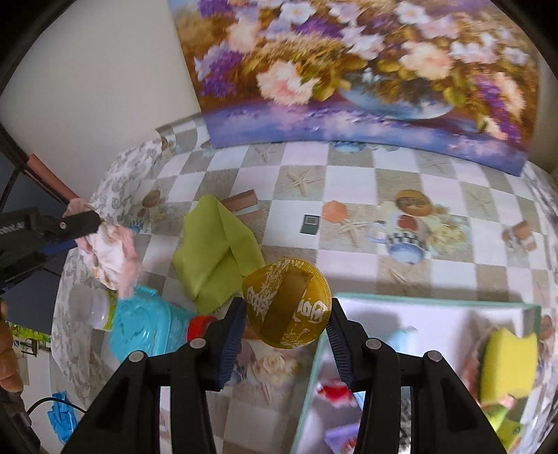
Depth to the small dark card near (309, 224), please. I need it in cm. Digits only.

24.7

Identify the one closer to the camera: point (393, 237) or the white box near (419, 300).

white box near (419, 300)

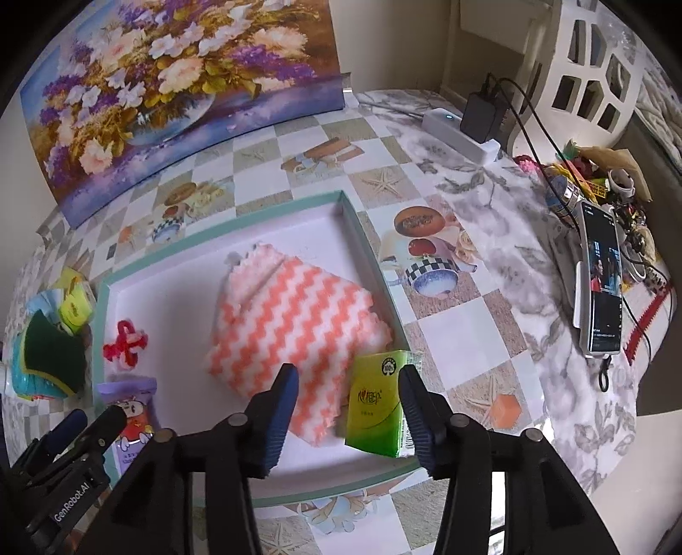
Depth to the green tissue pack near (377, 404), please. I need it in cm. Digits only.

14.5

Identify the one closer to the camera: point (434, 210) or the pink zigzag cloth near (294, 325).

pink zigzag cloth near (294, 325)

